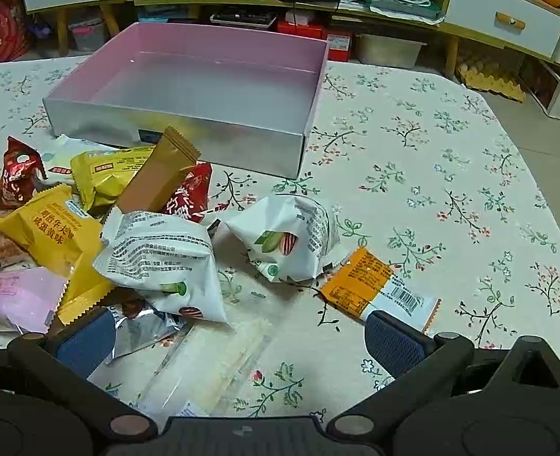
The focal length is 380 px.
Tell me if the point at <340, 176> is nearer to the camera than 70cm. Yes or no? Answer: yes
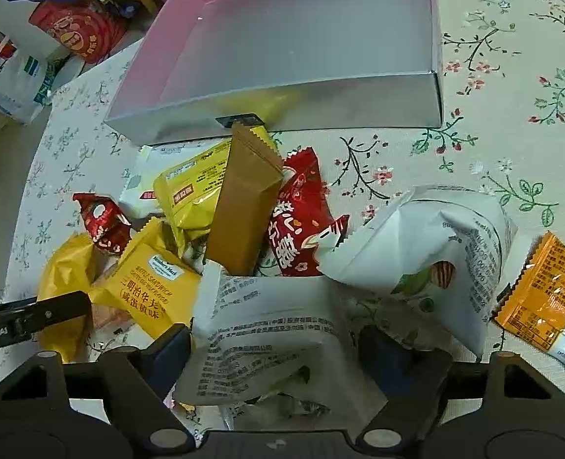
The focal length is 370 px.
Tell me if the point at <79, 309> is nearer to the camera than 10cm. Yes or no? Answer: no
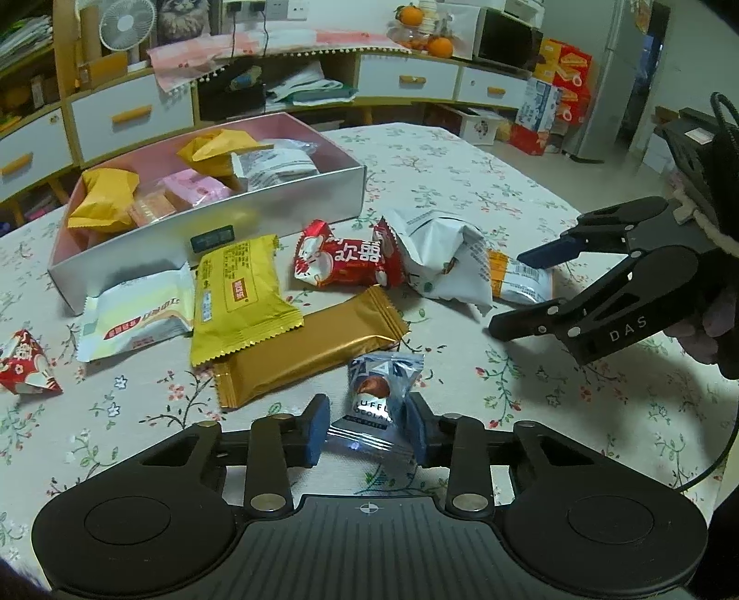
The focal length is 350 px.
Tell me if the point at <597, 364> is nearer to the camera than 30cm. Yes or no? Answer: yes
